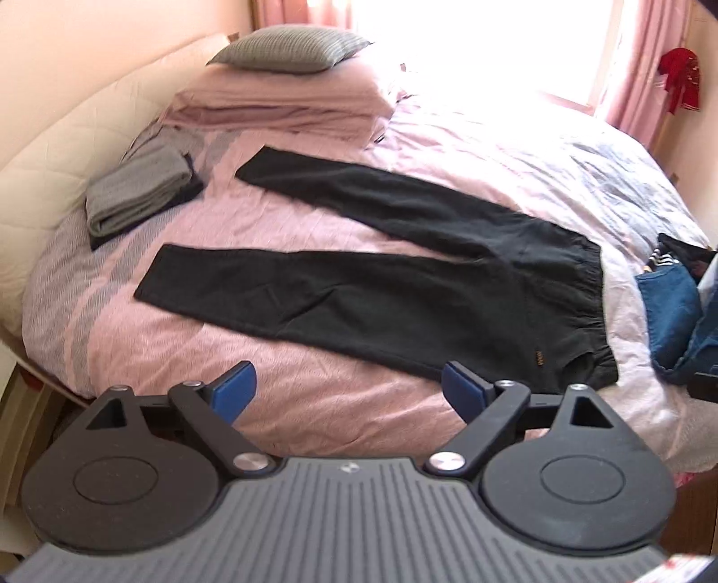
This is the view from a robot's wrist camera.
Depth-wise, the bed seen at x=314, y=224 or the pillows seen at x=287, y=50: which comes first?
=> the bed
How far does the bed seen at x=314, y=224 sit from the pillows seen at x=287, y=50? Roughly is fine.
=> 23 inches
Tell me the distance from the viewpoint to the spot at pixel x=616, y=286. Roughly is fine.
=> 21 inches
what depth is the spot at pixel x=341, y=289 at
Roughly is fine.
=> 20 inches
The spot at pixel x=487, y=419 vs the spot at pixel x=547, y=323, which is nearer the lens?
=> the spot at pixel x=487, y=419
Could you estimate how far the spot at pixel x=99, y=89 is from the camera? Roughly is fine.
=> 31 inches
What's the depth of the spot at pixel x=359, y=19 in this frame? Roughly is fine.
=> 56 inches
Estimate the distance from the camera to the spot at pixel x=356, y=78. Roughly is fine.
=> 32 inches
